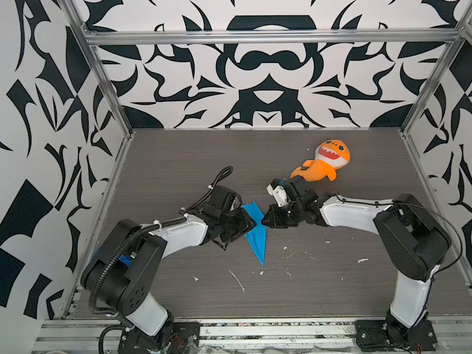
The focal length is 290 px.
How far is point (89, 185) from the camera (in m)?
1.020
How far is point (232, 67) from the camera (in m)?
1.071
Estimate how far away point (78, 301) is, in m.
0.828
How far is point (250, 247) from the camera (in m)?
0.910
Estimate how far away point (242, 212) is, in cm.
84.0
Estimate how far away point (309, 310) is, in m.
0.804
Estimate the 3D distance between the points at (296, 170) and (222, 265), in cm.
43.0
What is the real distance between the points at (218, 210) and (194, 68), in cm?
58.0
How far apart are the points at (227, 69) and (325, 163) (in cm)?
49.1
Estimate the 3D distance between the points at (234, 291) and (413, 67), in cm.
97.6
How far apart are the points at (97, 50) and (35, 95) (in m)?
0.318
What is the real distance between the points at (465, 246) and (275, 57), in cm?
88.3
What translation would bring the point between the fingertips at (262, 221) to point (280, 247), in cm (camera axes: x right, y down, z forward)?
5.4, 7.5, -2.2
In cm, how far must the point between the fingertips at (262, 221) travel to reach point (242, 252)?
11.3
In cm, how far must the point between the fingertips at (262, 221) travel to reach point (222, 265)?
17.9
